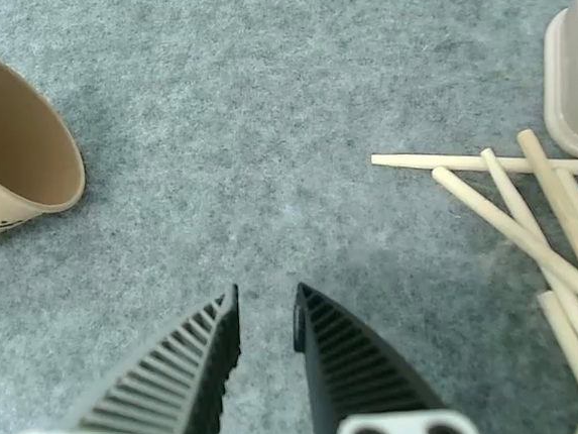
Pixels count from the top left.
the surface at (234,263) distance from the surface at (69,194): 79mm
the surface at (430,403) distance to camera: 83mm
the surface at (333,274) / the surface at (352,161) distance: 47mm
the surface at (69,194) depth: 195mm
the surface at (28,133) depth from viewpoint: 205mm
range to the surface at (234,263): 181mm
